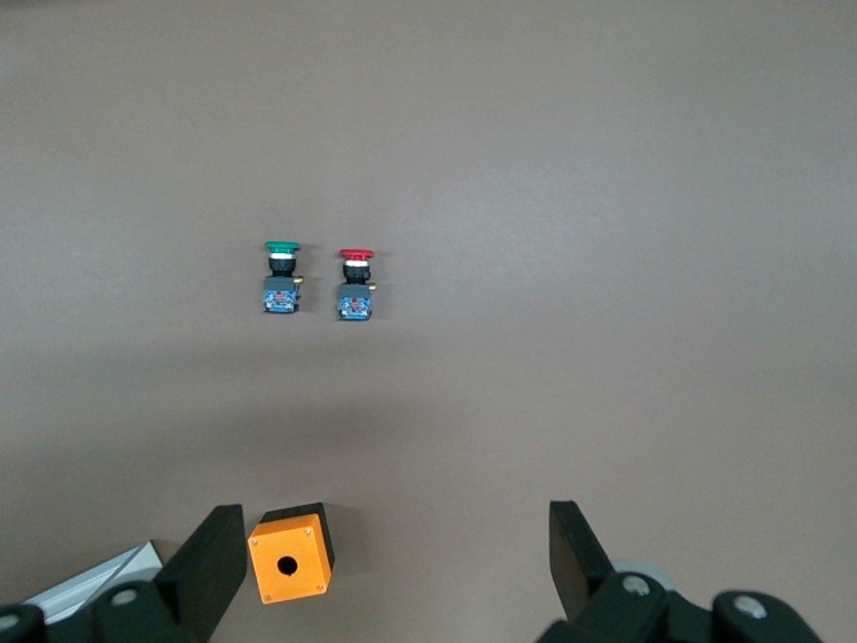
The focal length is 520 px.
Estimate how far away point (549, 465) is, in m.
0.62
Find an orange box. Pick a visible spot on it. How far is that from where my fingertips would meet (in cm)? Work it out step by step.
Where the fingertips would meet: pixel (397, 512), depth ≈ 16.4 cm
Orange box: pixel (289, 545), depth ≈ 55.8 cm
Forward = object depth − fingertip depth = 55.8 − 16.4 = 39.4 cm
Right of the fingertips ≈ -14.3 cm
Down from the fingertips ≈ 18.1 cm
Total distance = √(forward² + right² + down²) = √(39.4² + (-14.3)² + 18.1²) = 45.7 cm
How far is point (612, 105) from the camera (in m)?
0.58
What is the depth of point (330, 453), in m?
0.61
